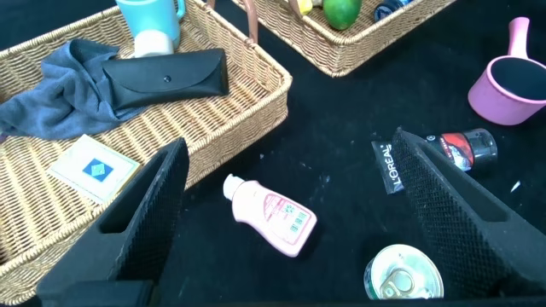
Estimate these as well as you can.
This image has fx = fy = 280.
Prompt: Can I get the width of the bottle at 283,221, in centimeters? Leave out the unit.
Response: 4.4

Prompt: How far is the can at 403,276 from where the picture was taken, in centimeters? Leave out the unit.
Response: 26.2

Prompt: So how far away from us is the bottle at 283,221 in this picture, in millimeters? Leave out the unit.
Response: 294

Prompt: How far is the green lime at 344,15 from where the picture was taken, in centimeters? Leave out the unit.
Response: 45.3

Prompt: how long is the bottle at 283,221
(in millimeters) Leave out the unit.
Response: 108

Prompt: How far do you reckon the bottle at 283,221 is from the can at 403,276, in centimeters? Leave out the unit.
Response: 12.6

